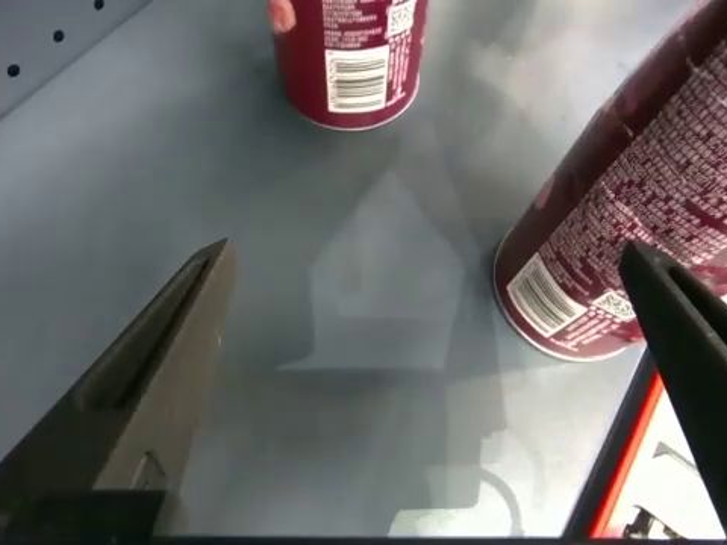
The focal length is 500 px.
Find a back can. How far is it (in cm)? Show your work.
Pixel: (350, 61)
Endpoints: (277, 65), (418, 65)
Size in pixels = 418 - 277 = 141 px
Real size ~ 6.1 cm
Depth = focal length * real size / size in pixels = 500 * 6.1 / 141 = 21.6 cm
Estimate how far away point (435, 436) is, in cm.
18.5
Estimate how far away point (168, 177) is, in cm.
21.9
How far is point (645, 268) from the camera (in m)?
0.11
